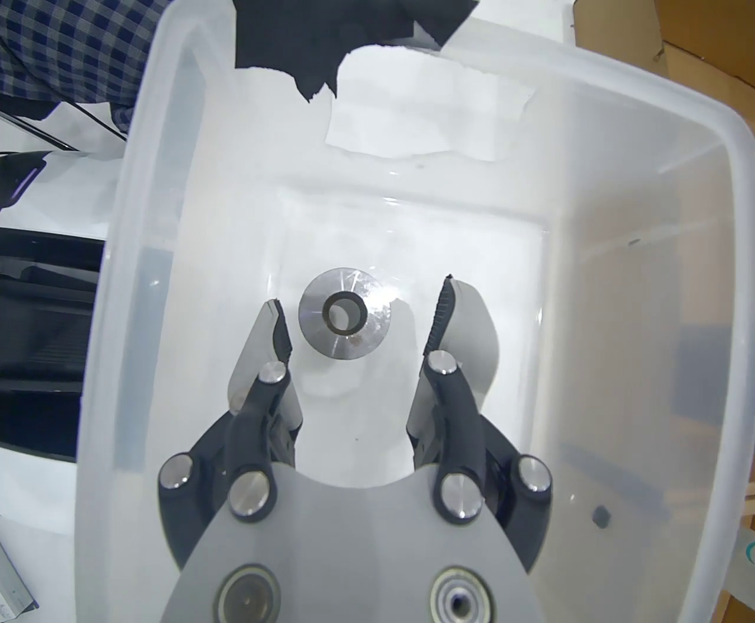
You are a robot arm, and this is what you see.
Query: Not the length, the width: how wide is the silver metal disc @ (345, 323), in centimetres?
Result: approx. 3.8 centimetres
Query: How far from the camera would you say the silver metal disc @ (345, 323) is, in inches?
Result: approx. 4.6 inches
